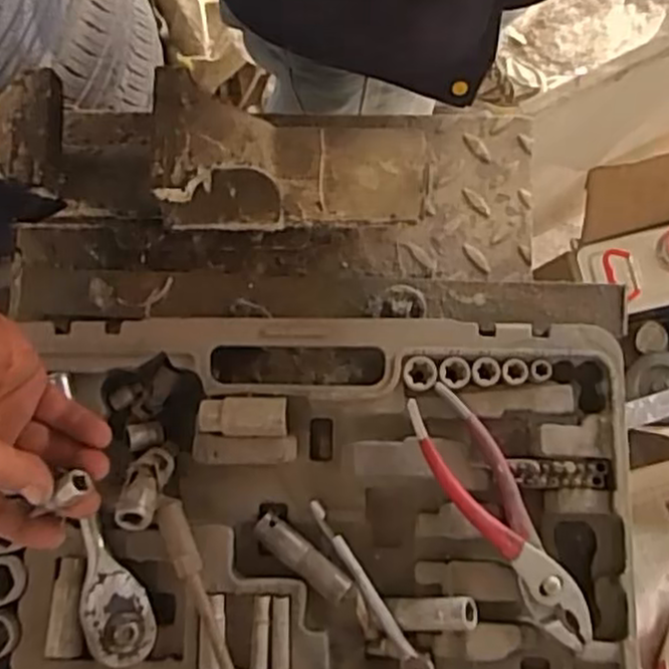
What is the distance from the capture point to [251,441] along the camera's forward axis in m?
0.538

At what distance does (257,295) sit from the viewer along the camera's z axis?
588mm

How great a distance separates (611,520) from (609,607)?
0.058 metres

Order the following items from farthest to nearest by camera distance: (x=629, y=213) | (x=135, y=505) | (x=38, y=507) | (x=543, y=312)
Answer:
(x=629, y=213) > (x=543, y=312) > (x=135, y=505) > (x=38, y=507)

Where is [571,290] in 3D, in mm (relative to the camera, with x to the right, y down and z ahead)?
(185, -34, 579)

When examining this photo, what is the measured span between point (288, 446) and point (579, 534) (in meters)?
0.221

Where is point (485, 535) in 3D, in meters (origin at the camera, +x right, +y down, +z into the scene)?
(0.103, 0.138, 0.510)

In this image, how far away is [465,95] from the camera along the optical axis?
57.0cm

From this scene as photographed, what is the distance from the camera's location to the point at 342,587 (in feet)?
1.701

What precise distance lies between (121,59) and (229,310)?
28.17 inches

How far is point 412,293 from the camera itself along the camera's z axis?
57.5 cm

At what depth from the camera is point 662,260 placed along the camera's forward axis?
3.308 feet

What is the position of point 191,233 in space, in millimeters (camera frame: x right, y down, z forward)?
(-110, -78, 572)

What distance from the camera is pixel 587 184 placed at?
0.950 metres

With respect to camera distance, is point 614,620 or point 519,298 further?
point 519,298

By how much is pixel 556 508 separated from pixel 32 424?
356mm

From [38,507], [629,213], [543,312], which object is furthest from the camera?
[629,213]

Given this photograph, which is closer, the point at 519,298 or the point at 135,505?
the point at 135,505

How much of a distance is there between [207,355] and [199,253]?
0.317 feet

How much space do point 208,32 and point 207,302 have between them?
36.01 inches

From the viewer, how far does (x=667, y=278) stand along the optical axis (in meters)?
1.006

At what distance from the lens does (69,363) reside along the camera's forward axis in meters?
0.537

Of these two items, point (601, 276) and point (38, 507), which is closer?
point (38, 507)
